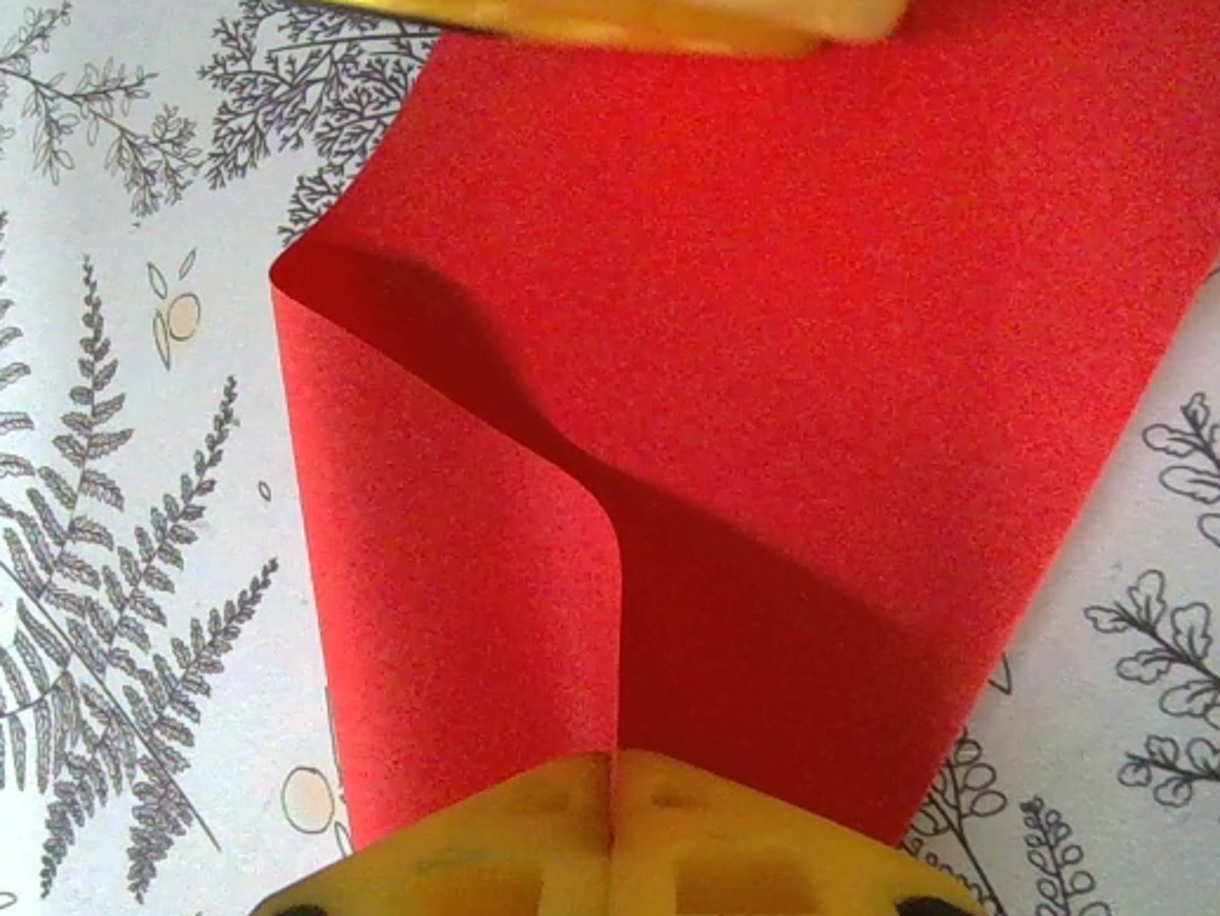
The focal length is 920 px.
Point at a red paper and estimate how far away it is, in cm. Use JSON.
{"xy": [834, 314], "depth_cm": 9.1}
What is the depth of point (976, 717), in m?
0.08
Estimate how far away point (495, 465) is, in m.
0.10
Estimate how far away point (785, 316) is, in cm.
9.3
